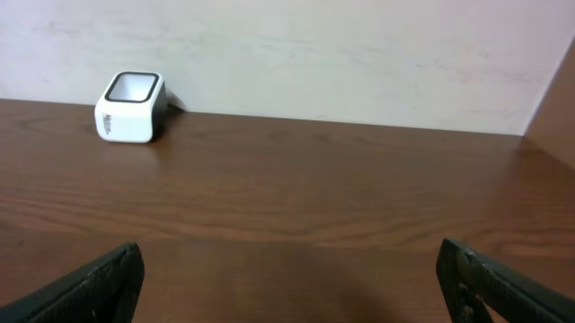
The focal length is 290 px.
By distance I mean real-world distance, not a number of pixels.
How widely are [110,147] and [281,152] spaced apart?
10.65 inches

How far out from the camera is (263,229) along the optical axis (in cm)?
33.1

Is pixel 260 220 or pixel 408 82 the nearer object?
pixel 260 220

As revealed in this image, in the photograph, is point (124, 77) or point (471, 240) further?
point (124, 77)

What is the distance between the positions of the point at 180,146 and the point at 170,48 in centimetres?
19.7

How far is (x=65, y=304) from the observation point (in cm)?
6.3

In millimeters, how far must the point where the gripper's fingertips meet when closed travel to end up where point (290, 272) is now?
205

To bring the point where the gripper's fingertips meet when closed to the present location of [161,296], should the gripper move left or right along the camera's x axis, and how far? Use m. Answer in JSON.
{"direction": "left", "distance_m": 0.108}

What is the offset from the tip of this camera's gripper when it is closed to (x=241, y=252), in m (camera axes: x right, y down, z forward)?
(-0.045, 0.061, 0.206)

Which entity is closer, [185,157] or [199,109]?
[185,157]

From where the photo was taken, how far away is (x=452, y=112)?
0.59 m

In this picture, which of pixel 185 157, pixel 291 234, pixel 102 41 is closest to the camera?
pixel 291 234

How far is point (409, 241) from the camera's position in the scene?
331mm

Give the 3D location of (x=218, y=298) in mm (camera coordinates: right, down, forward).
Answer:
(-58, 122, 256)

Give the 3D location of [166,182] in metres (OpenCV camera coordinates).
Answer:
(-0.159, 0.030, 0.392)

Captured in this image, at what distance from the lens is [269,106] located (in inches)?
23.28

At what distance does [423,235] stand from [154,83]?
1.520ft

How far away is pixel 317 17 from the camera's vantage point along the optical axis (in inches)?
19.98

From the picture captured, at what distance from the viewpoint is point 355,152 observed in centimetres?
50.2

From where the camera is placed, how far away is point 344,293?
0.883ft

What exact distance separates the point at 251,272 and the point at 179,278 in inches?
2.62

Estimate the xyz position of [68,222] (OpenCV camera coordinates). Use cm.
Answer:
(-23.8, 6.9, 31.8)

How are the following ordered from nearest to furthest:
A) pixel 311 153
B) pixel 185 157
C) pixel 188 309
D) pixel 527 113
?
pixel 188 309, pixel 185 157, pixel 311 153, pixel 527 113

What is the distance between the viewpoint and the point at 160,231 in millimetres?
316

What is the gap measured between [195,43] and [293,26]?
18.1cm

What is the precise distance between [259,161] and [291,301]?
0.782 feet

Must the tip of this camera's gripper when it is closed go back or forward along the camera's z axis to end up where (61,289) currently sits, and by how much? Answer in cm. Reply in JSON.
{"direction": "back", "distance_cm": 3.1}
